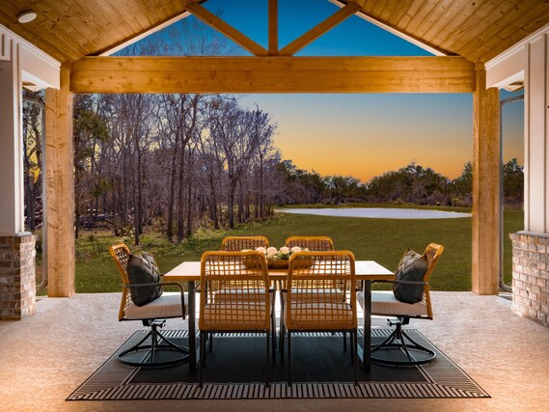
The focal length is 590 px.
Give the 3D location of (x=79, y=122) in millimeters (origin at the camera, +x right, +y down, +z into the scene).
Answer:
(-3628, -1563, 10959)

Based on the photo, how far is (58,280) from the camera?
24.5ft

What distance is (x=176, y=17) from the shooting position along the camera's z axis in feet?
24.8

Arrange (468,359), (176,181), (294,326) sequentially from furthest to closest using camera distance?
(176,181), (468,359), (294,326)

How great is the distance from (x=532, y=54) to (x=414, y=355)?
3566mm

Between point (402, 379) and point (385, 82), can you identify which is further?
point (385, 82)

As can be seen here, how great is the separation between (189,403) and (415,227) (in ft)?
33.9

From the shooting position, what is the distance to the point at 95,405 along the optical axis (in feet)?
11.6

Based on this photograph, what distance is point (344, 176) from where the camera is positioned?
1260cm

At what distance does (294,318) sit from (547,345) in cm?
247

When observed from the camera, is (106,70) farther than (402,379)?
Yes

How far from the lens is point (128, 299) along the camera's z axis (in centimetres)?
462

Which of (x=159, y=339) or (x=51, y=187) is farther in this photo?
(x=51, y=187)

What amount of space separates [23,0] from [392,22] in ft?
14.1

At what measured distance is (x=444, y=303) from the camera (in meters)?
6.95

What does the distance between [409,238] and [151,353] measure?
9698mm

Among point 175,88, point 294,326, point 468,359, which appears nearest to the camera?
point 294,326

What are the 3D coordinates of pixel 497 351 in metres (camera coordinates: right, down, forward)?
(1.82, 1.19, 4.77)

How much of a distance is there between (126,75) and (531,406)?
5894 mm

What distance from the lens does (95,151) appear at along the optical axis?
11.1 meters

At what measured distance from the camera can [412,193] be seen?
41.9 ft

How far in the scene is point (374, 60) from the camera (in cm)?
737

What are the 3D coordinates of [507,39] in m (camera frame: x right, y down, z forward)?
(2.57, -1.84, 6.45)
